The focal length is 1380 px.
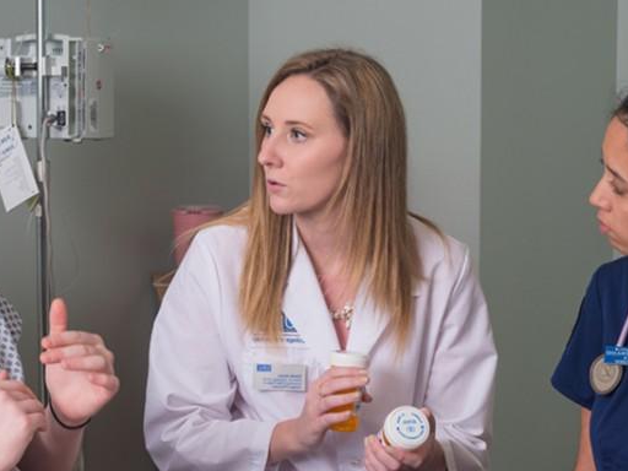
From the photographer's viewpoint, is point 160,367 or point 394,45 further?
point 394,45

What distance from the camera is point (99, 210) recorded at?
3.32m

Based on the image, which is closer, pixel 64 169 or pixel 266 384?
pixel 266 384

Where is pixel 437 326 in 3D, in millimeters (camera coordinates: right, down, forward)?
(205, 152, 2303)

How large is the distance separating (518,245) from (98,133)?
1217mm

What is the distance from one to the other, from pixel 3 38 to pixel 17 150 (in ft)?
1.83

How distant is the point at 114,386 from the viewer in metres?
1.86

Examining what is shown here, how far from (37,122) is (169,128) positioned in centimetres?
74

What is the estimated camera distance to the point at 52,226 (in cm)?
318

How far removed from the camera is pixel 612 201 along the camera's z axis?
208cm

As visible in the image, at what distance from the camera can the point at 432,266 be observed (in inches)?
91.7

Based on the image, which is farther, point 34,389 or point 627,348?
point 34,389

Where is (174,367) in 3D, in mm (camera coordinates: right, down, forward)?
(-227, 215, 2249)

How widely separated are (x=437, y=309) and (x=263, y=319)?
294 mm

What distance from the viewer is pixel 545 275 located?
3730 millimetres

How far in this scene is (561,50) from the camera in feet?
12.3

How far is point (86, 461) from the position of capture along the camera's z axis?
3317 mm

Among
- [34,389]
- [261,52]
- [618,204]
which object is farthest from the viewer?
[261,52]

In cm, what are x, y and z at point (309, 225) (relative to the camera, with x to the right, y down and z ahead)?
(-1, -2, 233)

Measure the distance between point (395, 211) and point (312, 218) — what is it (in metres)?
0.14

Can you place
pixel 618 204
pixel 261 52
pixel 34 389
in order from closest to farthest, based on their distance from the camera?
pixel 618 204
pixel 34 389
pixel 261 52

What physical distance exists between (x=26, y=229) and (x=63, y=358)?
133cm

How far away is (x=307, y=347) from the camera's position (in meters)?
2.26
